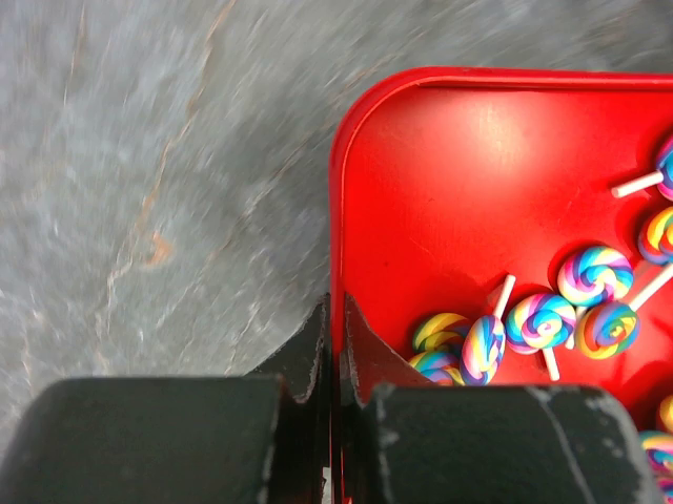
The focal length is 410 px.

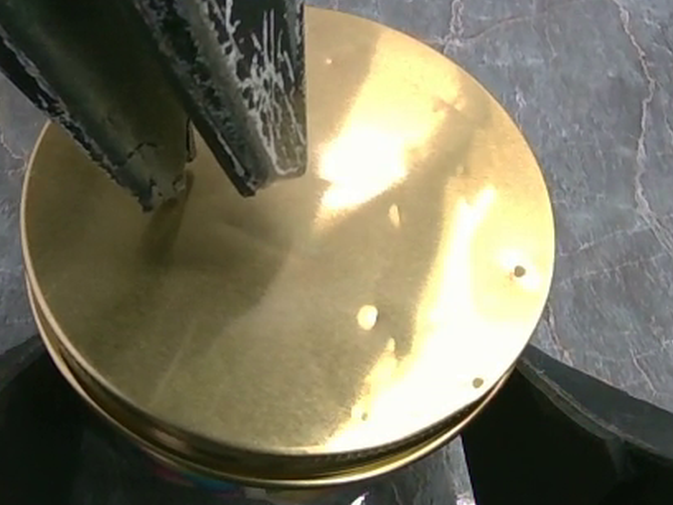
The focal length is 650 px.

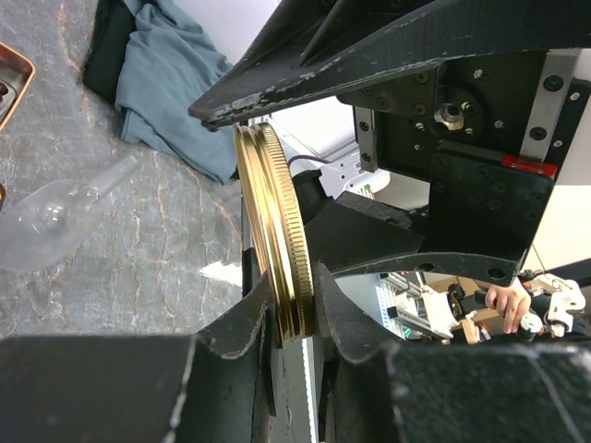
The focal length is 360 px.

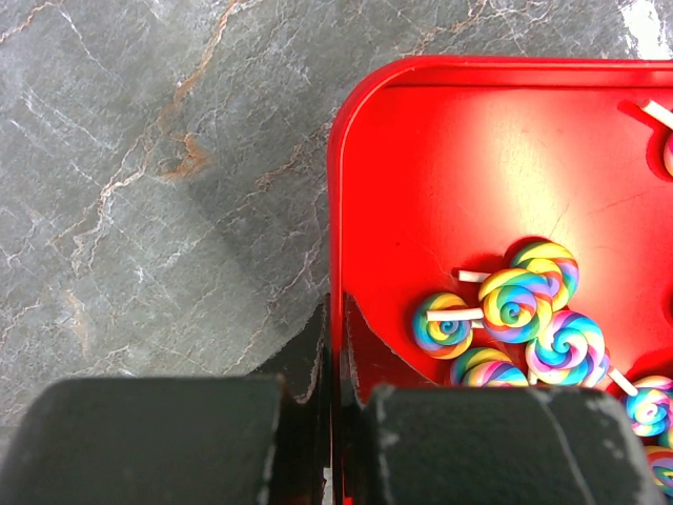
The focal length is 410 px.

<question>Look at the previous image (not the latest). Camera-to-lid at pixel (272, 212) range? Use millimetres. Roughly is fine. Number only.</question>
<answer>100</answer>
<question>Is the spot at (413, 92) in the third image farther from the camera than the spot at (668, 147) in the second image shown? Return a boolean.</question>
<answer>false</answer>
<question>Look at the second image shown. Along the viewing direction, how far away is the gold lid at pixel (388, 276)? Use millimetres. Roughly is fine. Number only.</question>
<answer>92</answer>
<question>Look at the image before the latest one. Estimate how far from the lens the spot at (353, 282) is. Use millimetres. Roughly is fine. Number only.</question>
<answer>866</answer>
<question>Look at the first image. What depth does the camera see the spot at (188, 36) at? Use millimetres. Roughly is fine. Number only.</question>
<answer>178</answer>
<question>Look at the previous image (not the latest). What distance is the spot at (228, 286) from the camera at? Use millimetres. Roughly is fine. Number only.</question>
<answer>534</answer>
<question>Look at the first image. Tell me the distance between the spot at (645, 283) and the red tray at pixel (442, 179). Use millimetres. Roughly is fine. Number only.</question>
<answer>91</answer>
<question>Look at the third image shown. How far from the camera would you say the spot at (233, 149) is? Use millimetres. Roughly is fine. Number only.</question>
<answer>619</answer>
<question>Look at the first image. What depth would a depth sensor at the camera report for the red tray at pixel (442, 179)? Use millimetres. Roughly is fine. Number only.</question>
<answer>144</answer>
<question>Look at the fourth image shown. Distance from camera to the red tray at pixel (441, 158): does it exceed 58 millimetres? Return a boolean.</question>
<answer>true</answer>
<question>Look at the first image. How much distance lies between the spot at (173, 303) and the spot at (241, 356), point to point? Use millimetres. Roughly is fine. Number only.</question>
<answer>43</answer>
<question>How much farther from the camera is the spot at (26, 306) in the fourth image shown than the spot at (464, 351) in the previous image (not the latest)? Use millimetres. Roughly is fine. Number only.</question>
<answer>123</answer>
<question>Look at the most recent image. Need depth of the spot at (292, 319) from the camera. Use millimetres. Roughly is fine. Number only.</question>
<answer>160</answer>
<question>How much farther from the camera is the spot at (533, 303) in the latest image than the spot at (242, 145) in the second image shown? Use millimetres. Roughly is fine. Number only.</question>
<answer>63</answer>
